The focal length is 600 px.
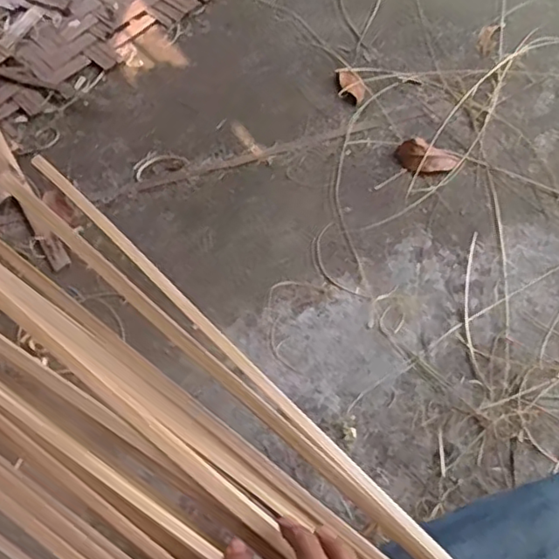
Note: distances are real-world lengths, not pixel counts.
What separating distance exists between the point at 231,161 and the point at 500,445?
0.550 metres

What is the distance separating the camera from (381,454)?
2.301 ft

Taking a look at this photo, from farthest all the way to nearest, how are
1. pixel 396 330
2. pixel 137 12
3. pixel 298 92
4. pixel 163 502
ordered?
pixel 137 12
pixel 298 92
pixel 396 330
pixel 163 502

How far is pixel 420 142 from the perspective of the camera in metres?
0.876

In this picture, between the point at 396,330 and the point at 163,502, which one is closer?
the point at 163,502

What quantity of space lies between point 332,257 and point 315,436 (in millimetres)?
415

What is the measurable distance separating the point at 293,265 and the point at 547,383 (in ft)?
1.162

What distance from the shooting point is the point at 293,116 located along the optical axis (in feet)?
3.133

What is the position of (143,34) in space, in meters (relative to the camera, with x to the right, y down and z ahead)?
(-0.240, -0.433, 1.055)

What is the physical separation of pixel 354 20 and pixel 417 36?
11.3 centimetres

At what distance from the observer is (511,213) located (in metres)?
0.845

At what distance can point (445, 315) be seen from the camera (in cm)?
78.2

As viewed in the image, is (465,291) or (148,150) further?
(148,150)

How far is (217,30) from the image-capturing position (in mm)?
1054

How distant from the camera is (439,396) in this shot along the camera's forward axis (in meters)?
0.730

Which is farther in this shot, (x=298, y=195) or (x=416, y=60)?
(x=416, y=60)

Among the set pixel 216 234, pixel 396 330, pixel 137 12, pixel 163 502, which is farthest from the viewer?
pixel 137 12

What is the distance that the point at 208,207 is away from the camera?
2.903ft

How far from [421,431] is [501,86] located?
0.573 m

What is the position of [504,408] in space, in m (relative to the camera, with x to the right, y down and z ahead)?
(0.268, 0.153, 0.711)

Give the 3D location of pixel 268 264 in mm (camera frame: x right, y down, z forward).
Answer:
(-15, -21, 834)

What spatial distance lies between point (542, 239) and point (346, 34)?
0.489 meters

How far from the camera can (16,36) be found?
1.052m
